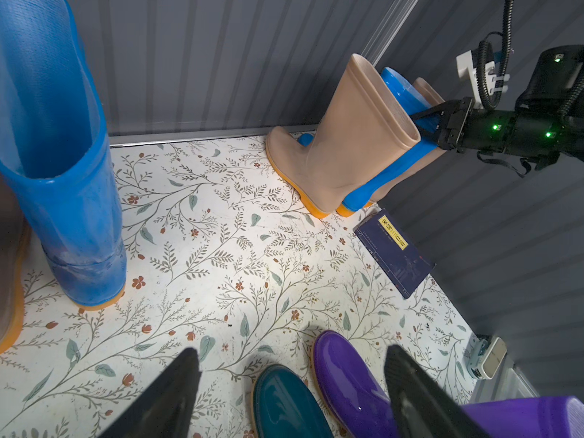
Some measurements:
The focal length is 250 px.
> What's the distance from my viewpoint to the spot at (340, 231)?
~0.578m
> What's the camera depth reading for the spot at (376, 266)?
~0.572m
> What is the depth value of the spot at (201, 234)?
~0.416m
